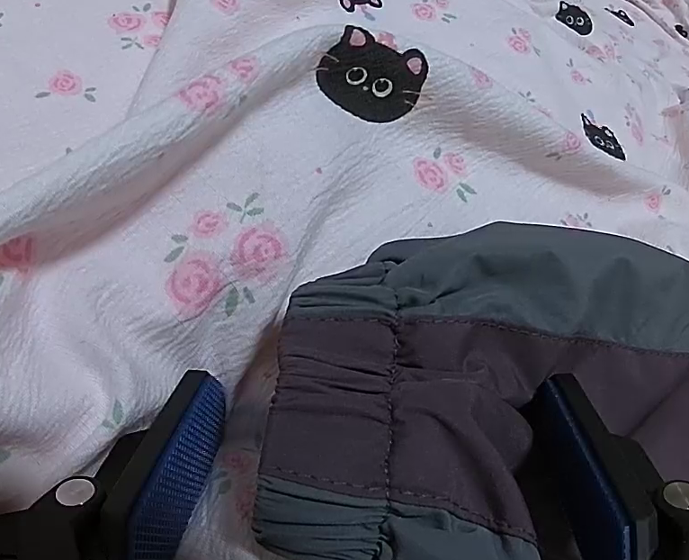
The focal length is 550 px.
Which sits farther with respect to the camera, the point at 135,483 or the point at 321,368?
the point at 321,368

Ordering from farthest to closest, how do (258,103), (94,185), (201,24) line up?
(201,24) → (258,103) → (94,185)

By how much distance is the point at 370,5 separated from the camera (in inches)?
8.48

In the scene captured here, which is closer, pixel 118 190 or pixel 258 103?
pixel 118 190

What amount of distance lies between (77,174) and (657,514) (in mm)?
112

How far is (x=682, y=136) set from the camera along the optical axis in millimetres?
294

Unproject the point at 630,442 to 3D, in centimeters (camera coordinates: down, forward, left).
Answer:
(2.9, 8.5, -5.0)

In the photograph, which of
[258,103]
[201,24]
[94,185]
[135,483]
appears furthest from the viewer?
[201,24]

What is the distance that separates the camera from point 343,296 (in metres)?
0.108

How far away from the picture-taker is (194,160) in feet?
0.380

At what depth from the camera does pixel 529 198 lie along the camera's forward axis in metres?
0.173

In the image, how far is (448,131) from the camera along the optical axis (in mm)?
163

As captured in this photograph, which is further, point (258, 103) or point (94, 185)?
point (258, 103)

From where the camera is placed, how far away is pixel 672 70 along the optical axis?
383 mm

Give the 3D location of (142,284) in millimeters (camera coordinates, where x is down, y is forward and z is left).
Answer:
(1, 104, 40)

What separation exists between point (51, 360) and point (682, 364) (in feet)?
0.489

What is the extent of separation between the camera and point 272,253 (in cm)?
11.9

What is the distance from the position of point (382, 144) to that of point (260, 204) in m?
0.045

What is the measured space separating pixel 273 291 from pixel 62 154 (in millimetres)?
63

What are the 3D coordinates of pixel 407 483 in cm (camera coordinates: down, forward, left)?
(3.3, 8.6, -1.0)

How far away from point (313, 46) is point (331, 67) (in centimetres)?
1.1

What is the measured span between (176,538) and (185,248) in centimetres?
5.7

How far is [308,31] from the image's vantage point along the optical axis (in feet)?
0.410
